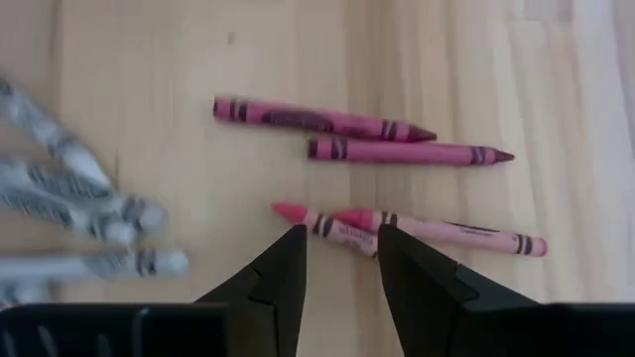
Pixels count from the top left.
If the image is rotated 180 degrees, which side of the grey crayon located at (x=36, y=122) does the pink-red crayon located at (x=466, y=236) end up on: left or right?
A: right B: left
B
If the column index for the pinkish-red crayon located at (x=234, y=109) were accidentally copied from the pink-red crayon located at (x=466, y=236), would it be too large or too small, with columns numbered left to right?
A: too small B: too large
B
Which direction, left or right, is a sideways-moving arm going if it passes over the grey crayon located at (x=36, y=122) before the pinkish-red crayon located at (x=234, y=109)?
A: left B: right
B
